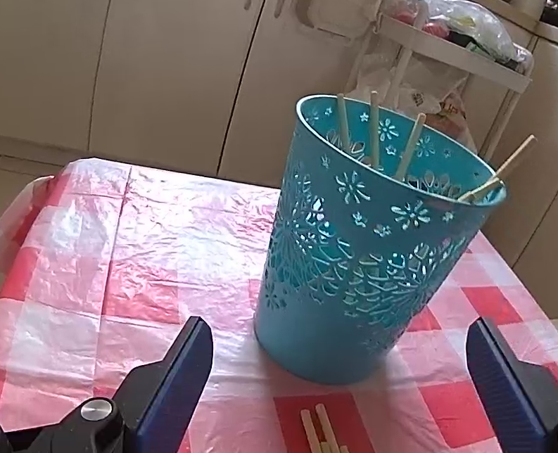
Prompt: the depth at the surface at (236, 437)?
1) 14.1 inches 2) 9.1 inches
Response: 2

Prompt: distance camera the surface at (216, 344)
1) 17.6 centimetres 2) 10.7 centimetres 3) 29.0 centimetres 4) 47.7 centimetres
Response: 3

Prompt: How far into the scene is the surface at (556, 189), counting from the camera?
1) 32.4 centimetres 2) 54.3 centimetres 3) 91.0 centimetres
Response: 3

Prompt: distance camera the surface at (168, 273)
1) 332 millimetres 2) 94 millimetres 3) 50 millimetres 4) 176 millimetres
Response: 1

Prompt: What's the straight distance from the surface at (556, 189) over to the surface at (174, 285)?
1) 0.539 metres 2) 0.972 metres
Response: 2

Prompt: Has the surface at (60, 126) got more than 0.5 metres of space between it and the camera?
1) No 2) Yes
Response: 2

